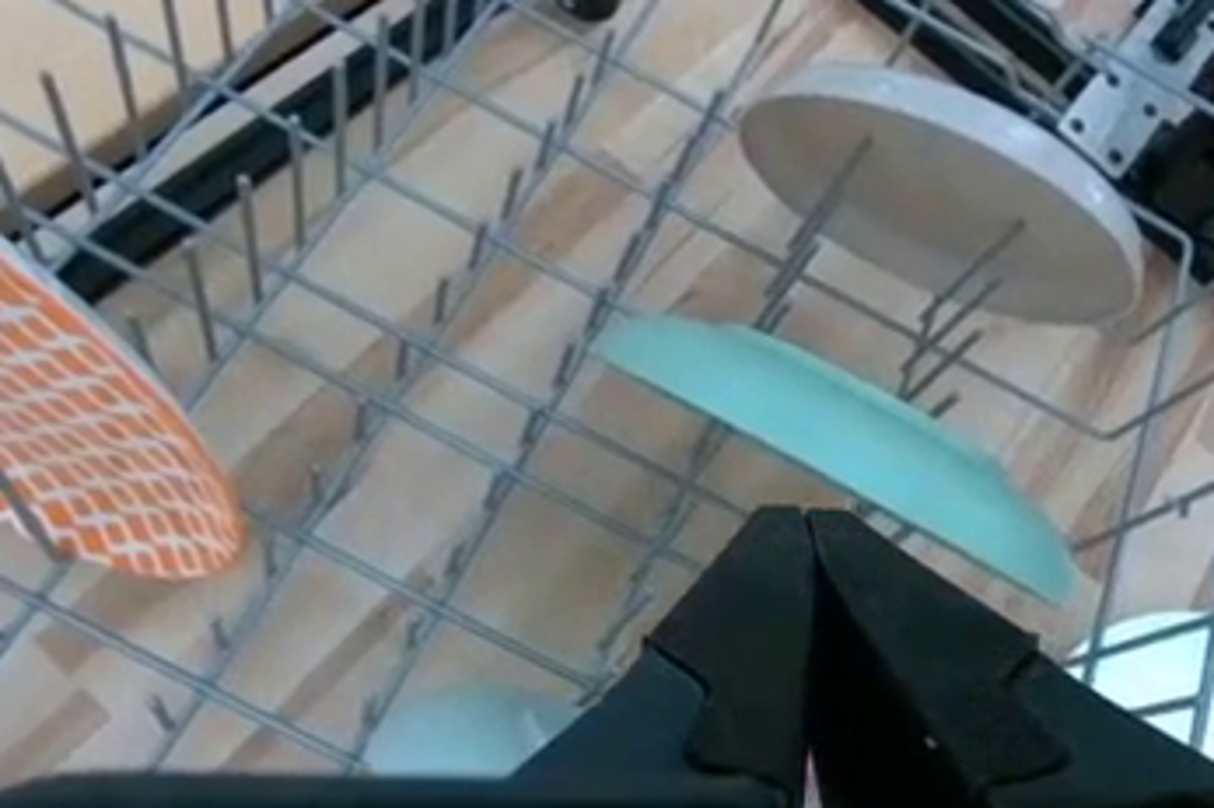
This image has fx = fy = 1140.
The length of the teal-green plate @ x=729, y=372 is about 16.3cm.
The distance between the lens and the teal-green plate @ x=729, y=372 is 35.0cm.
